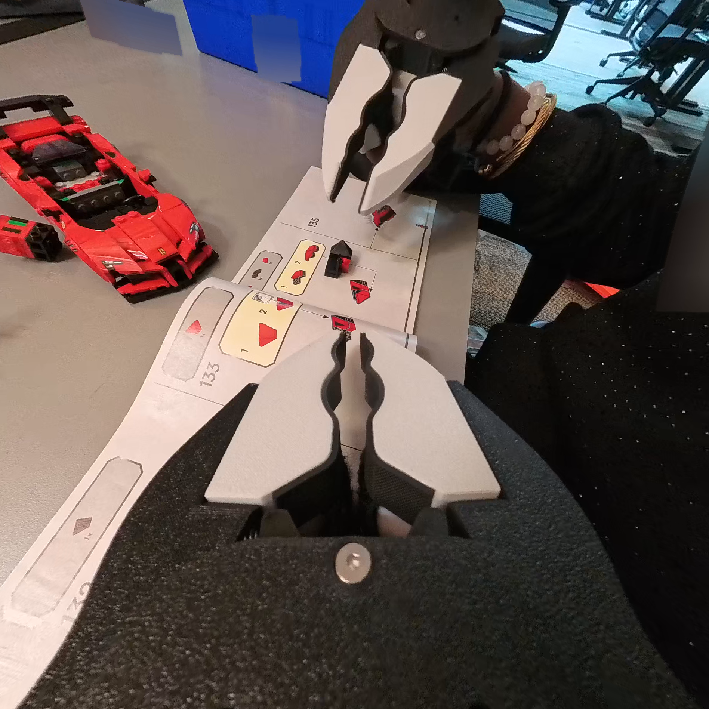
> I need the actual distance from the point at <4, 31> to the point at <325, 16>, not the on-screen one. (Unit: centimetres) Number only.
39.2
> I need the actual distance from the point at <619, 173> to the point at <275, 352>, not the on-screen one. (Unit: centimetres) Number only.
31.1
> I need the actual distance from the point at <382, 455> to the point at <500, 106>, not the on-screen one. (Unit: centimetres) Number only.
29.2
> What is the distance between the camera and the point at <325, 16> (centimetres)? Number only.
31.4
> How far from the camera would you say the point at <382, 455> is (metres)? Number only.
0.072
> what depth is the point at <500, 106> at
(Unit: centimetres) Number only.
23.5
